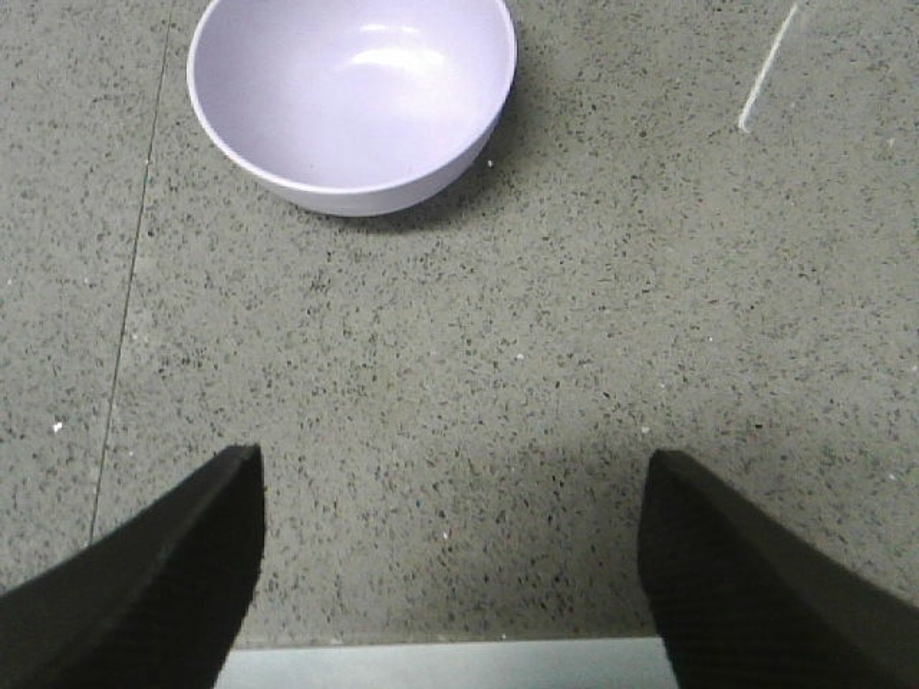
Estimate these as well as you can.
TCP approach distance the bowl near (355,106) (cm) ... 25
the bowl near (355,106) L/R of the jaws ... left
